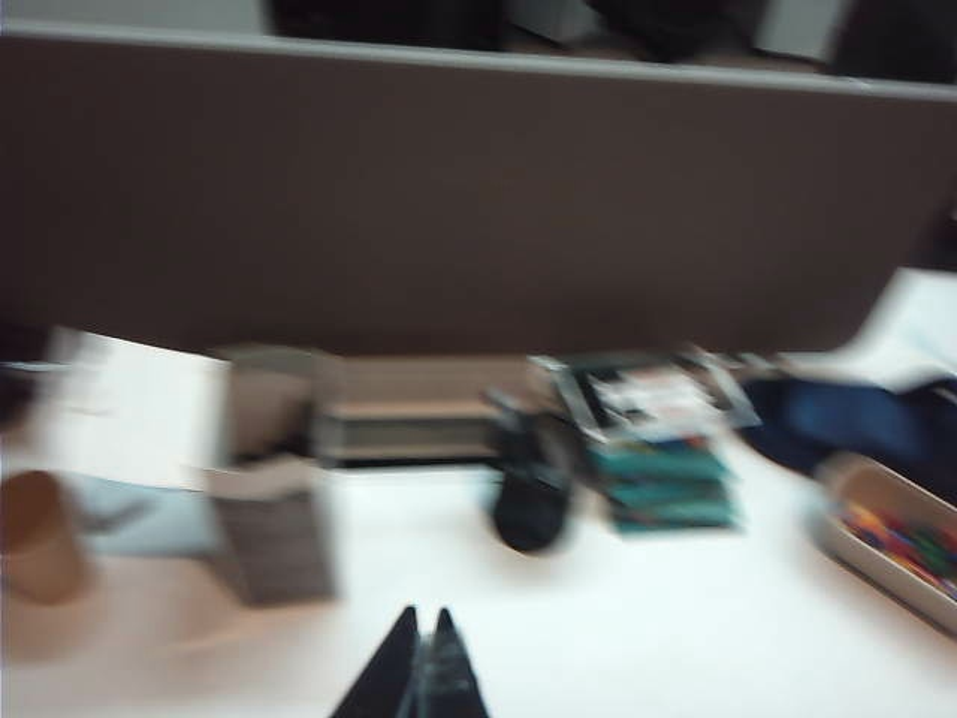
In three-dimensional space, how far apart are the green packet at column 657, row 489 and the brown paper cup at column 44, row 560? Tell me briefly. Roughly 20 inches in a straight line.
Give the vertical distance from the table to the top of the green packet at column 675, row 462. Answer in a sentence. Its top is 2 inches up.
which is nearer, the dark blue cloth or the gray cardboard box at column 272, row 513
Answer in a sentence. The gray cardboard box sits closer.
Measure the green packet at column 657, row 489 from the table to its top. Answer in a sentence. I'd say 1 inch.
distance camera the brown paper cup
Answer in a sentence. The depth is 19 inches.
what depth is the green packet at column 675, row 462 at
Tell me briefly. Estimated at 26 inches.
